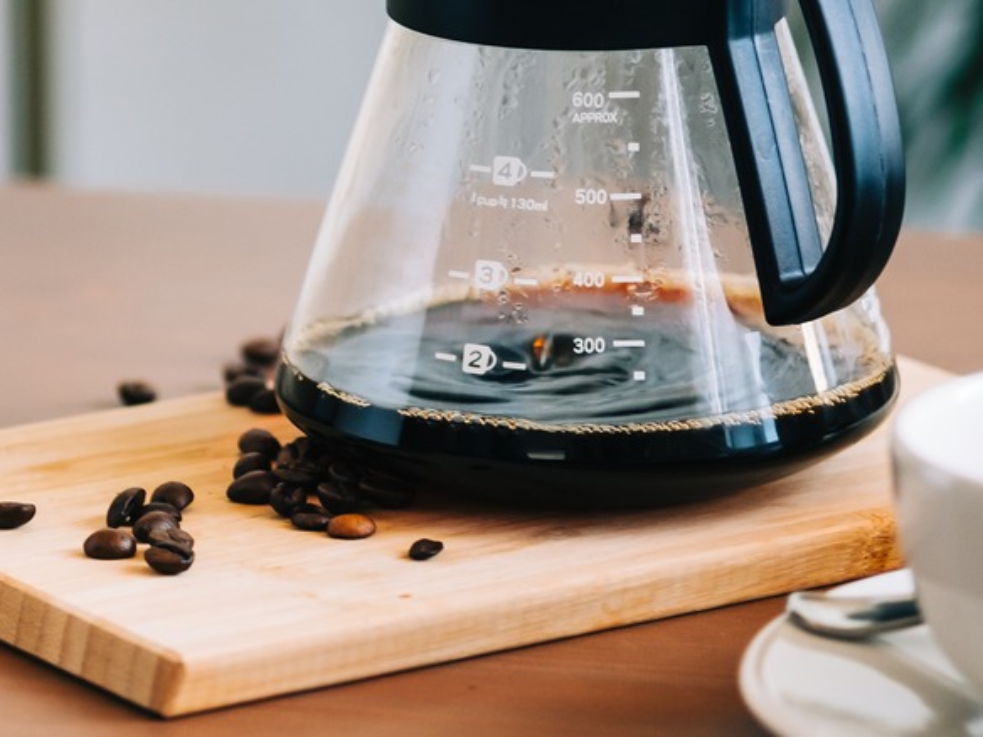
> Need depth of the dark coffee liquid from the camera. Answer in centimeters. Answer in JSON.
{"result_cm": 61.1}
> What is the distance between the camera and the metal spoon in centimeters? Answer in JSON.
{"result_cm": 53.7}
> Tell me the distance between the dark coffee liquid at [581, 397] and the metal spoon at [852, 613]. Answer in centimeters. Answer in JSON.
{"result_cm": 9.5}
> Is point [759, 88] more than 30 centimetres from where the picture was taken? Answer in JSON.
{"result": true}
